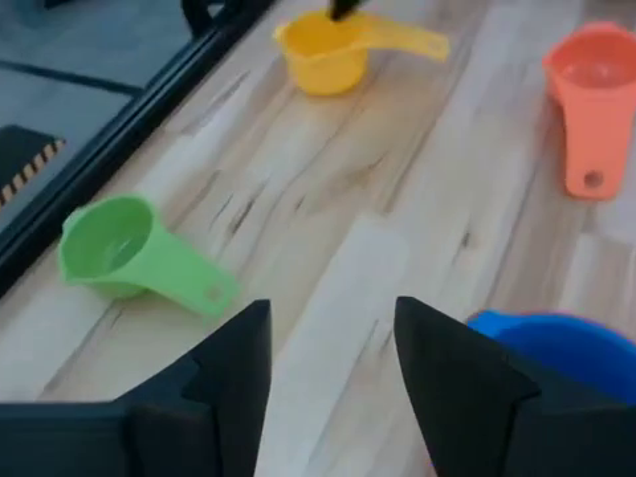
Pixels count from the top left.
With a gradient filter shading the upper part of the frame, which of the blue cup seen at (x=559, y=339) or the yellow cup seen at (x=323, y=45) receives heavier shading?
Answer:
The yellow cup.
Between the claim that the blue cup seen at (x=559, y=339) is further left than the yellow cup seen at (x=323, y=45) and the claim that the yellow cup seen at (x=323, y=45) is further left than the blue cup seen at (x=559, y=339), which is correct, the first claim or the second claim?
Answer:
The second claim.
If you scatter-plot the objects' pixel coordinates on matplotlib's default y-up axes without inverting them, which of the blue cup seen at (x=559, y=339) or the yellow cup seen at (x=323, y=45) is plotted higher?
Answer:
The blue cup.
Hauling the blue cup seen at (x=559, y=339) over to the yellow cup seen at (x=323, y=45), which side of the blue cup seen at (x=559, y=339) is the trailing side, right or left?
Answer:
Right.
